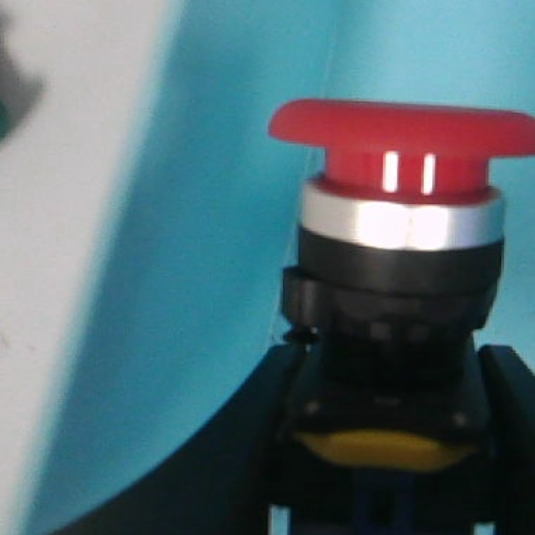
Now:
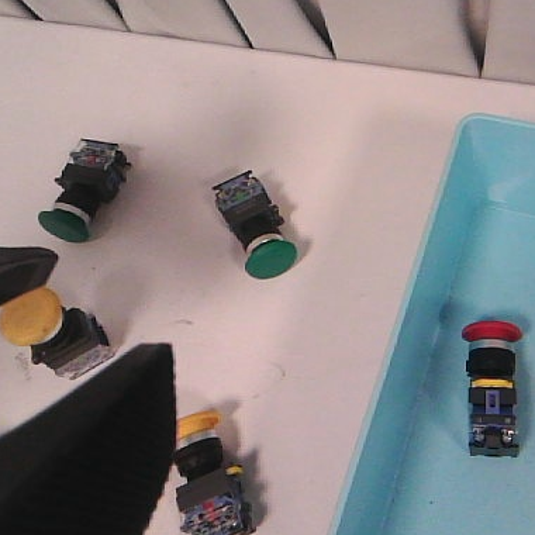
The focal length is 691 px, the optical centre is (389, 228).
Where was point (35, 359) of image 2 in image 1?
out of view
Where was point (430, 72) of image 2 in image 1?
out of view
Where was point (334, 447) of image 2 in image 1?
hidden
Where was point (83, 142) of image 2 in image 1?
out of view
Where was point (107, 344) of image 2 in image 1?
out of view
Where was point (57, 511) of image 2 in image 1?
on the gripper
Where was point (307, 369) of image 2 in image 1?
[50, 330]
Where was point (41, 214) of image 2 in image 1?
out of view
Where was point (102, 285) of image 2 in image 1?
out of view
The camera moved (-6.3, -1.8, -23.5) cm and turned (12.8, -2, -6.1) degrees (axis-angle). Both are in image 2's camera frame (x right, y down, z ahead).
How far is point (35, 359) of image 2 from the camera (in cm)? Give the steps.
Same point in image 1: out of view, so can't triangulate
Depth ≈ 45.4 cm
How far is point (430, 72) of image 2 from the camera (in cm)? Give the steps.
Same point in image 1: out of view, so can't triangulate
Depth ≈ 58.6 cm
